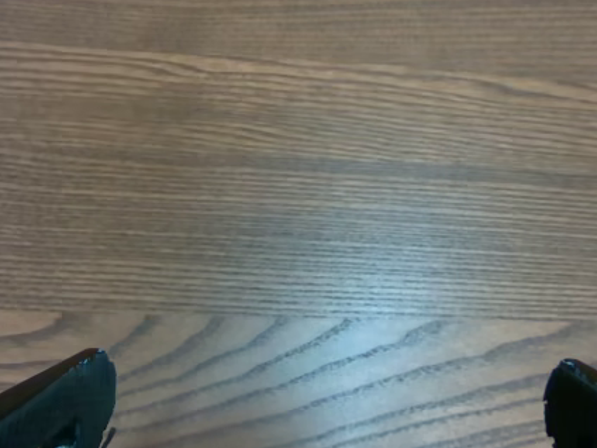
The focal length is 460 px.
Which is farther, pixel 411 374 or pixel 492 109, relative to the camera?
pixel 492 109

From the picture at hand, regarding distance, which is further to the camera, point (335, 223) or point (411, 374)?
point (335, 223)

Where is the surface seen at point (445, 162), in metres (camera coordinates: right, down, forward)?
(0.087, -0.036, 0.264)

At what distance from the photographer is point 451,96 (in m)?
0.284

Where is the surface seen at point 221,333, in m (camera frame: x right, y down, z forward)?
(-0.036, 0.052, 0.221)

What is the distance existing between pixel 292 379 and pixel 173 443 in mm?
56

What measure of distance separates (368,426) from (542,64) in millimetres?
261

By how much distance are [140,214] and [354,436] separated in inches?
5.95

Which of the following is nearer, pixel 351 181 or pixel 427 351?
pixel 427 351

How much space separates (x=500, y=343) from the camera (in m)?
0.223

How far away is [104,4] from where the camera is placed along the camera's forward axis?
0.986ft

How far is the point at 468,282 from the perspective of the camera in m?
0.236

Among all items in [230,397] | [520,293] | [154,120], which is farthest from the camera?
[154,120]

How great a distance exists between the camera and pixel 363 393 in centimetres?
21.2

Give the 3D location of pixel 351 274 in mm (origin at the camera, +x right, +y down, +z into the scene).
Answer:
(28, 26, 235)

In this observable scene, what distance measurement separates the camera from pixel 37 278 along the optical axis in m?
0.229

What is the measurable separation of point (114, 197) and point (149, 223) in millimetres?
24

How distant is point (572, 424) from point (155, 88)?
10.40 inches

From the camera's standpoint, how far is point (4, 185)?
247mm

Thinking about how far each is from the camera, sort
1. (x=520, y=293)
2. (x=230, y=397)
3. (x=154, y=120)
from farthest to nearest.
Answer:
(x=154, y=120) → (x=520, y=293) → (x=230, y=397)

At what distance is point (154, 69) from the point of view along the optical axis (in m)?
0.281

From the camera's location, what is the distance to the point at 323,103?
0.277 meters

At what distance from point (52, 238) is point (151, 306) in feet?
0.203
